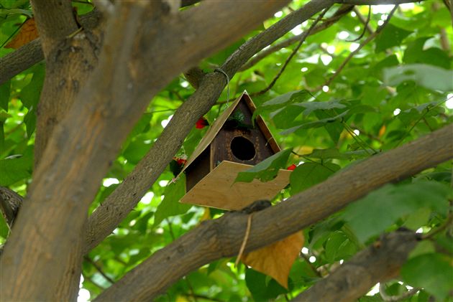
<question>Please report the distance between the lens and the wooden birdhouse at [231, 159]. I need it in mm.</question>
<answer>approximately 1868 mm</answer>
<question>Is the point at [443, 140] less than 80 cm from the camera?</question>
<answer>no</answer>
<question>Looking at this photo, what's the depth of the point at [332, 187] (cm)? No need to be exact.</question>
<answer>approximately 141 cm</answer>
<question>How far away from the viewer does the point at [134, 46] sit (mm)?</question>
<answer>approximately 1308 mm</answer>
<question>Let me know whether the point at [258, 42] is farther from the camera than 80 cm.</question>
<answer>yes</answer>
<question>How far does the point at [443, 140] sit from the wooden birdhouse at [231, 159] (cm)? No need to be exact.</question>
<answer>approximately 53 cm</answer>
